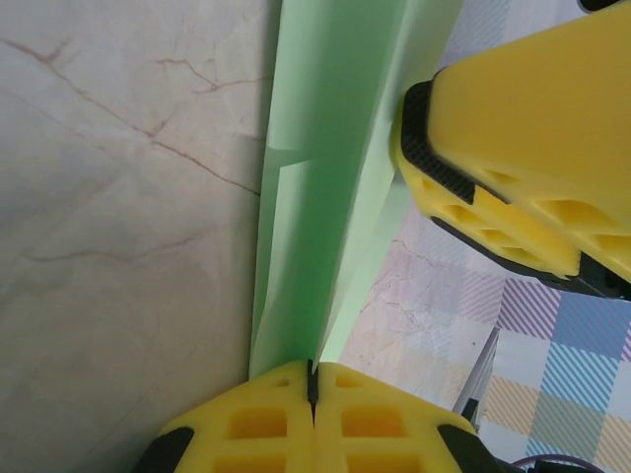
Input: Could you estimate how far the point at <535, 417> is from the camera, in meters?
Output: 0.628 m
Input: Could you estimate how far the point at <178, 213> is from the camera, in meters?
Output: 0.060 m
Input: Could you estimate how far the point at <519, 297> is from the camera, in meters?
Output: 0.620 m
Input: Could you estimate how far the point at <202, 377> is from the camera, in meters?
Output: 0.072 m
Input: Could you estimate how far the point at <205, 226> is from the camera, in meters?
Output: 0.065 m
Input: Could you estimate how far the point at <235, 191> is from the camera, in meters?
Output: 0.070 m
